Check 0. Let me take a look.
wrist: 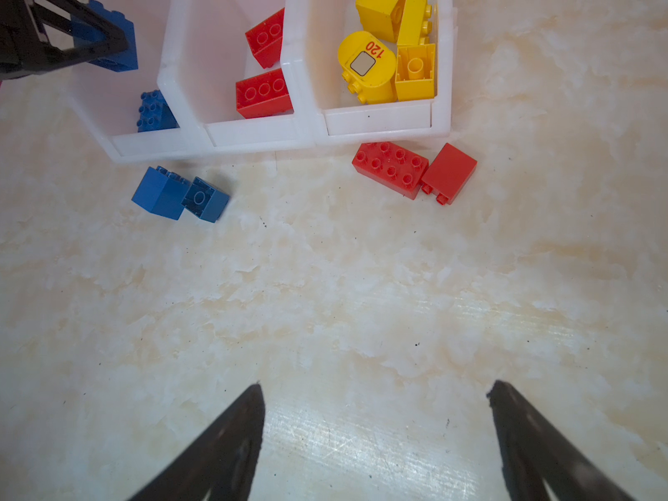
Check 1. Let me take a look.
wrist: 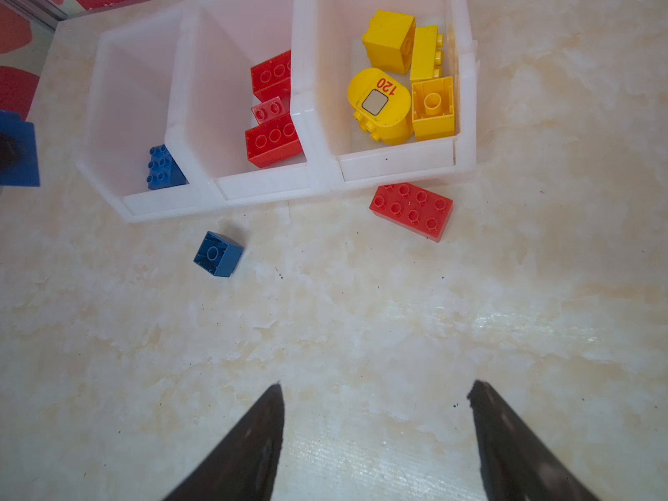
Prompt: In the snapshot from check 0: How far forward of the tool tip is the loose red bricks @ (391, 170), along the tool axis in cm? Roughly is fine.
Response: ~19 cm

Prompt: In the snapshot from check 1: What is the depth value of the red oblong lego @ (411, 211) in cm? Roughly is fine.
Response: ~23 cm

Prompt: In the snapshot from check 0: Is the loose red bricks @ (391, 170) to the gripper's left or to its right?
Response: Right

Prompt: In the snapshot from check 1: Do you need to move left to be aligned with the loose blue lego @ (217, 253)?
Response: Yes

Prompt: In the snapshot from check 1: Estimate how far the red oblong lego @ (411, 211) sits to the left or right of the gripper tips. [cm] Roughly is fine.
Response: Right: 3 cm

